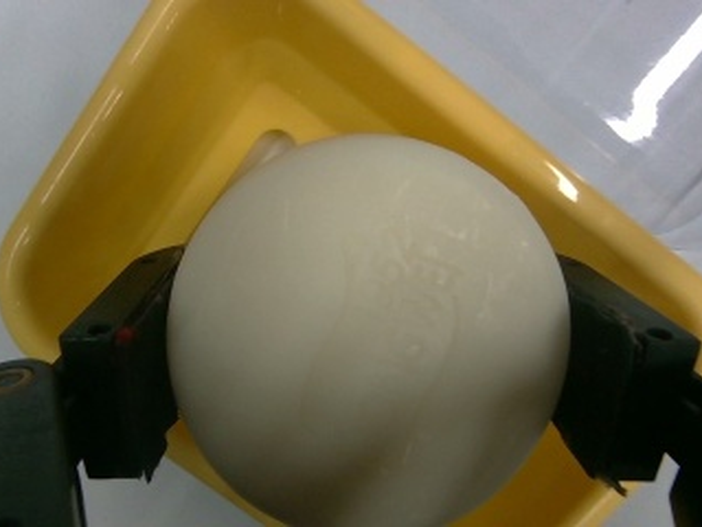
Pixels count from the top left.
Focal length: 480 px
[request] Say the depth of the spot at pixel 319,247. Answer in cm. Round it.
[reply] 7 centimeters.
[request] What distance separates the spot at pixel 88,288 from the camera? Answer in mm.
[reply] 117 millimeters.
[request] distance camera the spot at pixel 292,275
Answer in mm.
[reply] 70 millimeters.
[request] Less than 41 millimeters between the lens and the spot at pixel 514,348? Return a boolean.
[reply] False
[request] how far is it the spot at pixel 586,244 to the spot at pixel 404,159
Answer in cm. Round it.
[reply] 4 centimeters.
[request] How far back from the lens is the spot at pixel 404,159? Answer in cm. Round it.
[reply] 7 centimeters.
